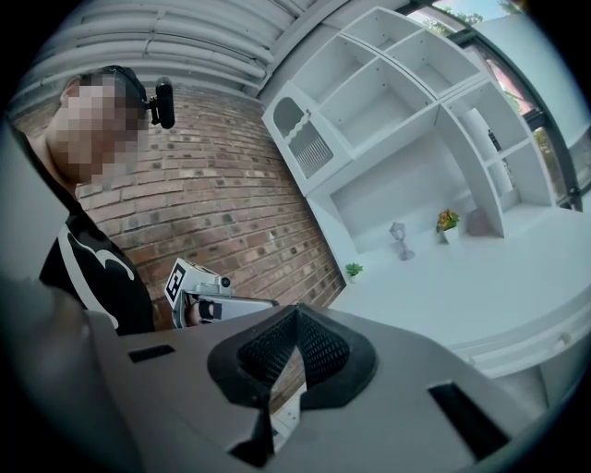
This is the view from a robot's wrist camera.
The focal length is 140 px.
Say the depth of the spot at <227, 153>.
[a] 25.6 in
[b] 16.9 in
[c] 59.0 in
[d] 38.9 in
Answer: [a]
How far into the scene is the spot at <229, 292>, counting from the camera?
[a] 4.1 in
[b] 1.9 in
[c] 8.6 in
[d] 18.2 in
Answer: [c]
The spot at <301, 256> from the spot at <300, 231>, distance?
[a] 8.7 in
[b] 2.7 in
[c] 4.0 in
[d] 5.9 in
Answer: [d]
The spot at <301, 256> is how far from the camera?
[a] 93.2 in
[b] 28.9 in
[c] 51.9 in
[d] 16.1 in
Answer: [b]
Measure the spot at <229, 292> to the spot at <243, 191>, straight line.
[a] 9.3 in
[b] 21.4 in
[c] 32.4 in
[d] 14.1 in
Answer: [b]
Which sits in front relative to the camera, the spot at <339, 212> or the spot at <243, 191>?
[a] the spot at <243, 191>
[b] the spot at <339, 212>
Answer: [a]
